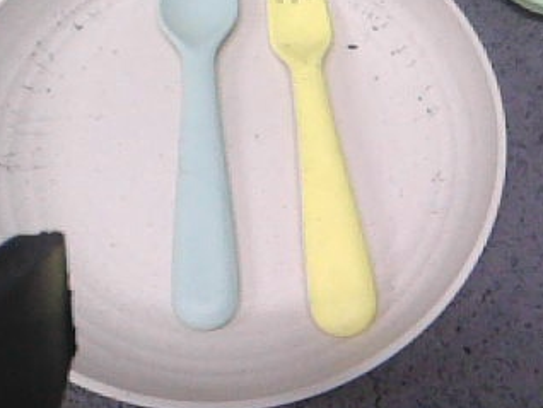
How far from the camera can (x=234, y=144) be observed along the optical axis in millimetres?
322

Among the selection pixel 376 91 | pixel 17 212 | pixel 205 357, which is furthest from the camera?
pixel 376 91

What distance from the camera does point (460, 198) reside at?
0.981 feet

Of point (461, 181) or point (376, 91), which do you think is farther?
point (376, 91)

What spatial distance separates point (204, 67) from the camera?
32.2 cm

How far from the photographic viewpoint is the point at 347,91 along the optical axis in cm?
32.9

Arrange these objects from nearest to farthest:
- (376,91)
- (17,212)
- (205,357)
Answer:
(205,357)
(17,212)
(376,91)

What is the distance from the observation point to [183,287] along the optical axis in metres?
0.289

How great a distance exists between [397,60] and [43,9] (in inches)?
5.56

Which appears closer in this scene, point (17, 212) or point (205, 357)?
point (205, 357)

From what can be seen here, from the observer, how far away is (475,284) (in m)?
0.300

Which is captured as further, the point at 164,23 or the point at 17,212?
the point at 164,23

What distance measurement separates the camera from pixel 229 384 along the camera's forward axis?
269 mm

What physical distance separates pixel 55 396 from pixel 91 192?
211mm

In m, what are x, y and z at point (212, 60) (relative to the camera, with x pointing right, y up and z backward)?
(-0.023, 0.056, -0.325)

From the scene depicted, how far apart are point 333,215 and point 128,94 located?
0.098 m

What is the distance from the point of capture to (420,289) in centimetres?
28.4

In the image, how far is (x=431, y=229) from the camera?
0.987 feet

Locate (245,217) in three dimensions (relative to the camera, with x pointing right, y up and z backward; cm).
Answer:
(-1.0, -0.5, -31.0)

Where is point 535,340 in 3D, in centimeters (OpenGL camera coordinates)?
(9.0, -4.6, -29.1)

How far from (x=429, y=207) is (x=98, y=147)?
12.6 centimetres

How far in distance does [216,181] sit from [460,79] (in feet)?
0.329

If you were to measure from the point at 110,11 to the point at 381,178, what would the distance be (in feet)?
0.426
